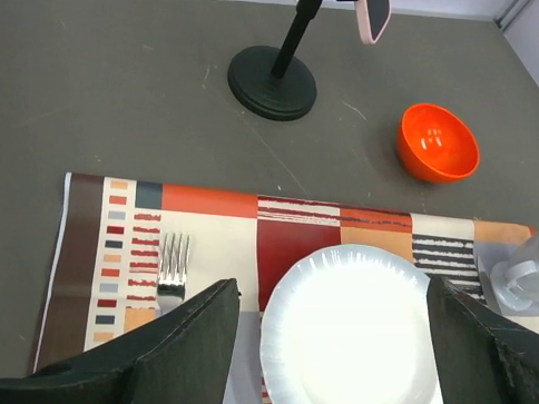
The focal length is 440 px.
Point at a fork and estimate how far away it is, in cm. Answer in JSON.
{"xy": [175, 244], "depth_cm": 40.7}
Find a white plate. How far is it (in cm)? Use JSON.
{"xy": [349, 366], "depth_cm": 40.7}
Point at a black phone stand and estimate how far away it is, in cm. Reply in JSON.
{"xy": [272, 82], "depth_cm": 53.2}
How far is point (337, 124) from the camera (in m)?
0.567
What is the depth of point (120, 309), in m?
0.365
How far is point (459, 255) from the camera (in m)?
0.535
